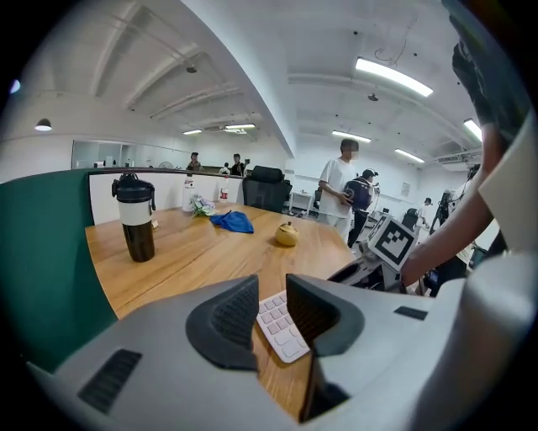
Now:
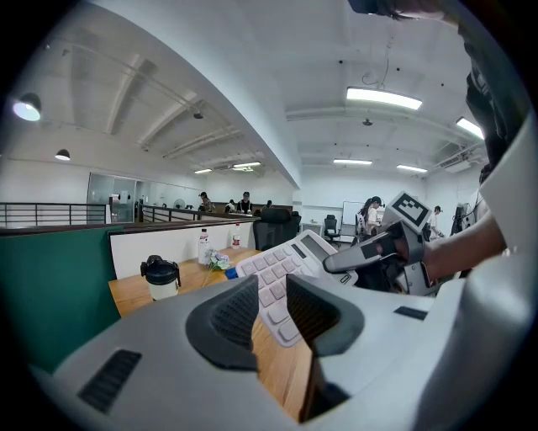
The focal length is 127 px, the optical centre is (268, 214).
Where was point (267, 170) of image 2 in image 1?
[262, 134]
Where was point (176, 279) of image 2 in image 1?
[150, 200]
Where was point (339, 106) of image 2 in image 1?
[346, 76]
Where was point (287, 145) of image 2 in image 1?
[285, 107]
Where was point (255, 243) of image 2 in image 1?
[243, 199]
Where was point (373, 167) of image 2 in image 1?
[371, 147]
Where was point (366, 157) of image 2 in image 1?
[366, 135]
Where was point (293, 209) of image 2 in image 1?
[285, 177]
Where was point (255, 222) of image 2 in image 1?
[245, 179]
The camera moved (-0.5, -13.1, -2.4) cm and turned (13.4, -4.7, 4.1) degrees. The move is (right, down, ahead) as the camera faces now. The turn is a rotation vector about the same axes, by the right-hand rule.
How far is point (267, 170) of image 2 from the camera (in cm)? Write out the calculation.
Same point in image 1: (262, 134)
Lens distortion: too large to triangulate
Estimated depth ≈ 524.1 cm
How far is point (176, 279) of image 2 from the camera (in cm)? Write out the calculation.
Same point in image 1: (150, 200)
Lens distortion: too large to triangulate
Estimated depth ≈ 27.4 cm
